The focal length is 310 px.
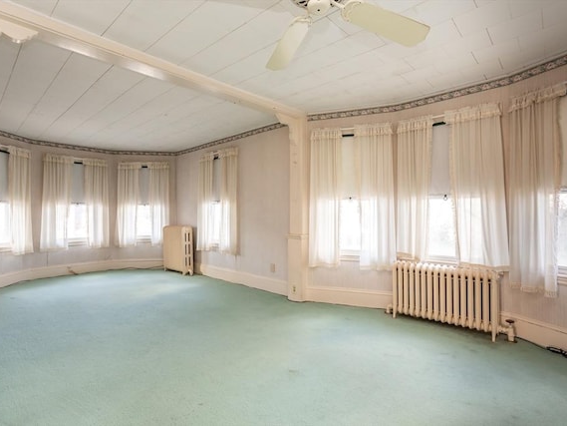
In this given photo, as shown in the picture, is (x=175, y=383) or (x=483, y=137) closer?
(x=175, y=383)

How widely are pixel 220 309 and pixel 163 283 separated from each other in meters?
1.97

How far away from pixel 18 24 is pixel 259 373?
2997mm

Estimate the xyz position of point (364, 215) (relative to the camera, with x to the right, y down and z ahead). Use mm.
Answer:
(1043, 39, 4013)

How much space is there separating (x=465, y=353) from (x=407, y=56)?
2688 millimetres

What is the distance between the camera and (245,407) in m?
2.03

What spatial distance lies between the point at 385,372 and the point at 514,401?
33.1 inches

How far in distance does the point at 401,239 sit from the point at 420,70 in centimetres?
188

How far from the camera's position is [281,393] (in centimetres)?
218

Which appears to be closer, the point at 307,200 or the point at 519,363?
the point at 519,363

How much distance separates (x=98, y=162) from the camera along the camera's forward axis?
21.9ft

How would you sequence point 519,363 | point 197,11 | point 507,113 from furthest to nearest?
1. point 507,113
2. point 519,363
3. point 197,11

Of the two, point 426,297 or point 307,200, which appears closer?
point 426,297

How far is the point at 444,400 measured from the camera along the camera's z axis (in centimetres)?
209

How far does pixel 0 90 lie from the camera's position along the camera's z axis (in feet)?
11.6

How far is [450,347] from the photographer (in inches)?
113

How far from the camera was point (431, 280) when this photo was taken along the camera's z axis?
3449 mm

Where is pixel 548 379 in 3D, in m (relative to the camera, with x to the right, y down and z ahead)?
(2.00, 1.26, 2.32)

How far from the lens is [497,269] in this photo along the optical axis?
3126 millimetres

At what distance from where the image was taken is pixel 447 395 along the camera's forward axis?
214cm

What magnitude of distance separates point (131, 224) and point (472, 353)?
6631mm

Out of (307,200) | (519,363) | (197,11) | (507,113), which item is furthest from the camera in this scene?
(307,200)

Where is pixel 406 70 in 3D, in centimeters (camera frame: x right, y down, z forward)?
(119, -138, 300)
